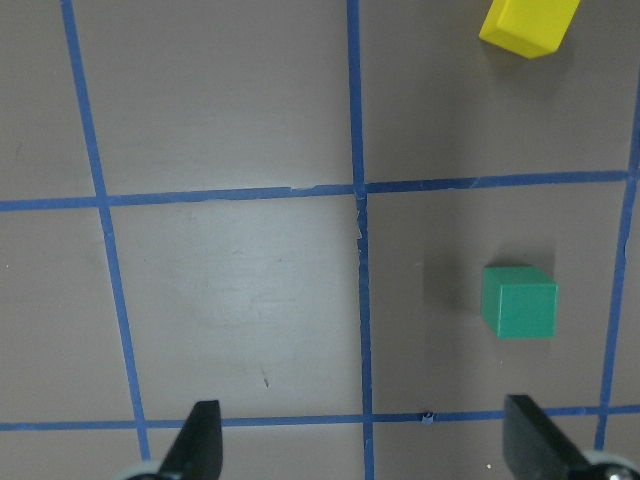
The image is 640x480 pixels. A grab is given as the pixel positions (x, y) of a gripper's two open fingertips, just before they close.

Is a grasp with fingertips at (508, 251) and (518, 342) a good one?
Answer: Yes

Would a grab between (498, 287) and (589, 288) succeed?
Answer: No

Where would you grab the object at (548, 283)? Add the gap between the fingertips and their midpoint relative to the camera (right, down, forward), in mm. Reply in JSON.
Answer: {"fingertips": [[465, 299], [564, 297]], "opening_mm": 89, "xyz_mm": [173, 51, 419]}

